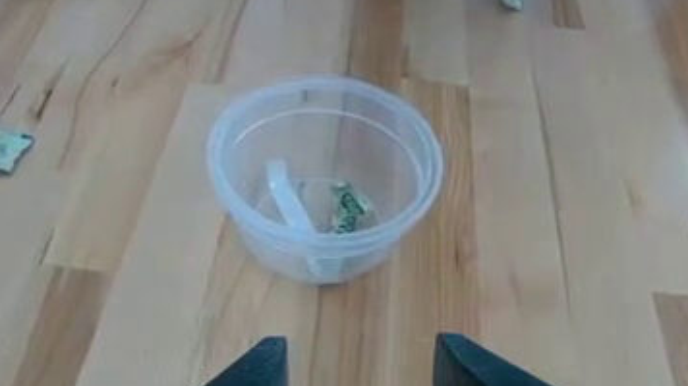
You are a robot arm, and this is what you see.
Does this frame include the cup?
Yes
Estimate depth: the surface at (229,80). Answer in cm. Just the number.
40.0
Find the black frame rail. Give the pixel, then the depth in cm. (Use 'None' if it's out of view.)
None
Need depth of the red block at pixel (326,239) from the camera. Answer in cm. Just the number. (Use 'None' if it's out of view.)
None
